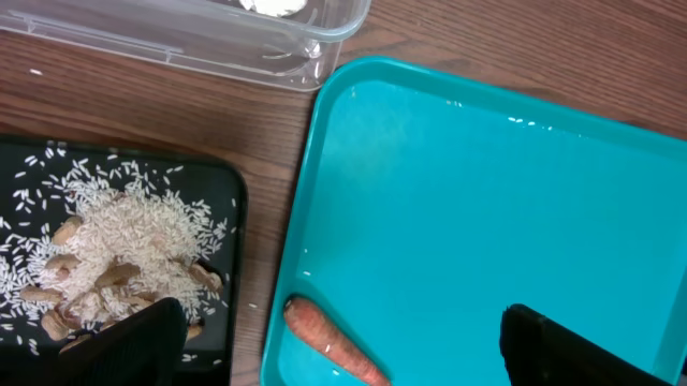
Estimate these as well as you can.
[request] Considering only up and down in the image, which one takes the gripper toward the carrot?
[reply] down
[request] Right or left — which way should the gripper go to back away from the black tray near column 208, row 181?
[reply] right
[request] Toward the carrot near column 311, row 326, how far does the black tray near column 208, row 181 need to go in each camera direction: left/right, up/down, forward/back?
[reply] 76 mm to the right, 109 mm down, 4 mm forward
